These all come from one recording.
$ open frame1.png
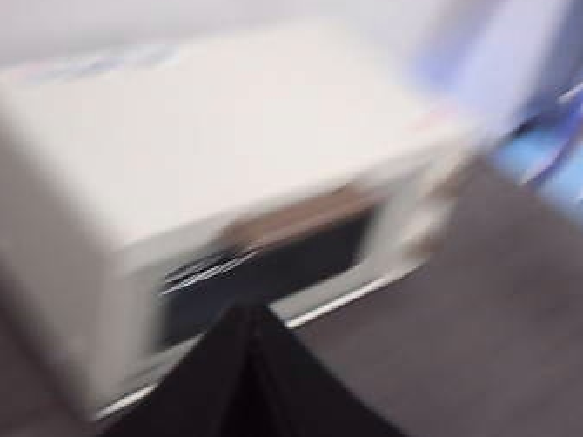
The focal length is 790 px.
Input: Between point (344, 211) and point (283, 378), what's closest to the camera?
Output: Point (283, 378)
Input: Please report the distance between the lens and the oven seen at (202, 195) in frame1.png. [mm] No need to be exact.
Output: 522 millimeters
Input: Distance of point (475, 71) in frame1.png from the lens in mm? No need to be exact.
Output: 1565 millimeters
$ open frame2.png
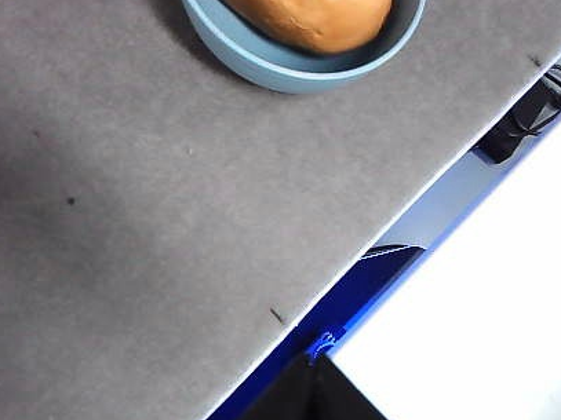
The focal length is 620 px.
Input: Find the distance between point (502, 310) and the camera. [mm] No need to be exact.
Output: 324 millimeters
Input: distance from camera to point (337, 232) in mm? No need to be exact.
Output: 319 millimeters
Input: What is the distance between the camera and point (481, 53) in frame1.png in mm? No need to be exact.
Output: 1527 millimeters
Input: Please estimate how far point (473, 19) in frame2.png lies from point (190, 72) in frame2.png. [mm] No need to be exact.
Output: 170 millimeters
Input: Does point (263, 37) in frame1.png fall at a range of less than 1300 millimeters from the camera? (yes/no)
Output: Yes
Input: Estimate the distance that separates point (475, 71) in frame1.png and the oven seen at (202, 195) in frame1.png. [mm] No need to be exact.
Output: 1158 millimeters
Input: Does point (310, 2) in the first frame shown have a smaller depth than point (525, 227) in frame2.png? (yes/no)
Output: No
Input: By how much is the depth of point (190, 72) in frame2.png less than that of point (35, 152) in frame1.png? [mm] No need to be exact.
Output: 205 millimeters
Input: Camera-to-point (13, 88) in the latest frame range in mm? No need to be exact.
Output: 306 millimeters
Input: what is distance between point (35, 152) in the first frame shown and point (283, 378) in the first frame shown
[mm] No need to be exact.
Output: 468 millimeters
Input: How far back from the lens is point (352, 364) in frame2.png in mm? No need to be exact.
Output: 301 millimeters
